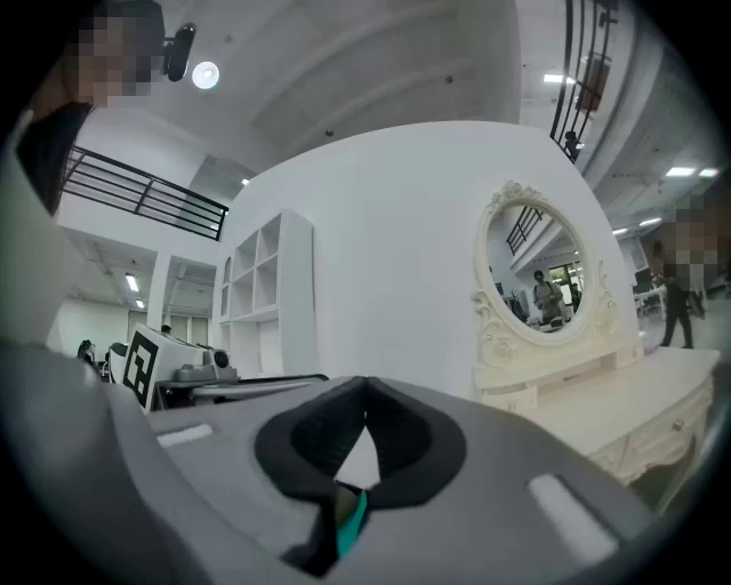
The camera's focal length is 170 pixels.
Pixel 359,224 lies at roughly 100.0 cm from the camera.
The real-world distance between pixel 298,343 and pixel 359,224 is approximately 76.8 cm.
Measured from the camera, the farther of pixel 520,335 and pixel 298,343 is pixel 298,343.
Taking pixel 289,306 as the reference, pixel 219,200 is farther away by 188.7 cm.
